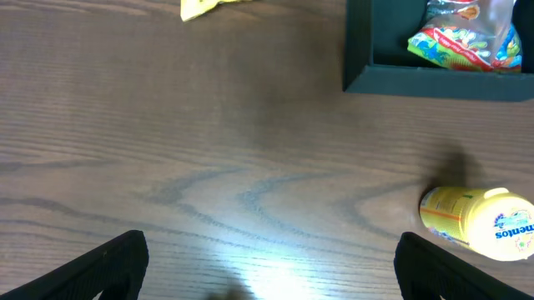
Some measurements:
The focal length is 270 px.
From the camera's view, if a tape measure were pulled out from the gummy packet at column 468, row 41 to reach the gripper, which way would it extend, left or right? left
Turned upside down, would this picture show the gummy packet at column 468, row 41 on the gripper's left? yes
